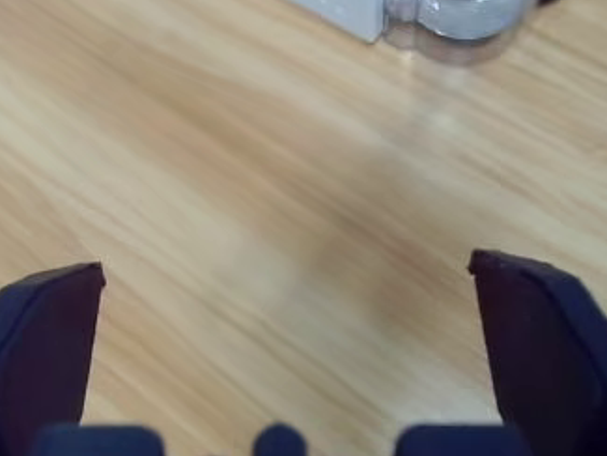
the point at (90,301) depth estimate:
0.11 metres
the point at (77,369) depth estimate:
0.11 metres
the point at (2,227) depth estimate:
0.35 metres
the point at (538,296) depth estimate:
0.10 metres
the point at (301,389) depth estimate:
0.29 metres
